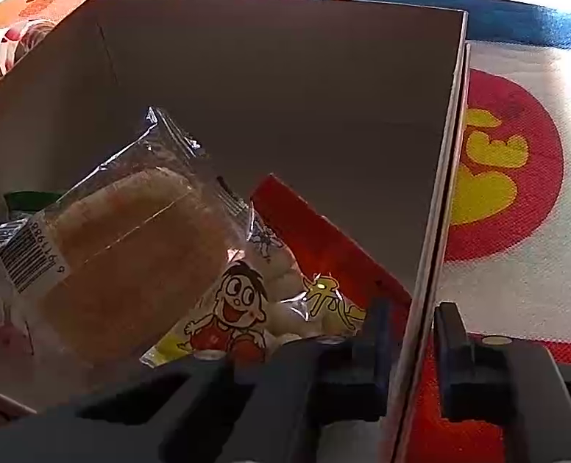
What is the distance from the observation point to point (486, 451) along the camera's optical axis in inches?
6.30

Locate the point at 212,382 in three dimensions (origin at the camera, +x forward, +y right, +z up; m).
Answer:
(0.081, -0.012, -0.023)

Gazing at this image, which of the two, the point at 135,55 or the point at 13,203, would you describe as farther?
the point at 135,55

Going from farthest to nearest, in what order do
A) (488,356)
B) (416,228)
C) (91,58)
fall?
(91,58) > (416,228) > (488,356)

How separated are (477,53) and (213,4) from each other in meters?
0.160

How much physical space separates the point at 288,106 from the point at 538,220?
0.131 metres

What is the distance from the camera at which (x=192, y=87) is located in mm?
279

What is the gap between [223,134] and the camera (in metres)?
0.276

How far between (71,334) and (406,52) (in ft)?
0.578

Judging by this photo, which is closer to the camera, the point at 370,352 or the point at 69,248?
the point at 370,352

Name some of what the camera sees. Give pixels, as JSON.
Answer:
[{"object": "white cardboard box", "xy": [442, 159]}, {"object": "wrapped bun", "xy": [127, 254]}]

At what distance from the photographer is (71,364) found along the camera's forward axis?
19.3cm

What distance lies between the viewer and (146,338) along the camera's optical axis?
166mm

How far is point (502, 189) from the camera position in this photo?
233 millimetres

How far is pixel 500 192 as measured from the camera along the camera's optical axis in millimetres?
232

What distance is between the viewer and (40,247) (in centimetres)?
17.0

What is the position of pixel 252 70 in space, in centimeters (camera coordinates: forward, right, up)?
(26.1, -1.8, 7.7)

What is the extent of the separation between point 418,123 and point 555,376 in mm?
190
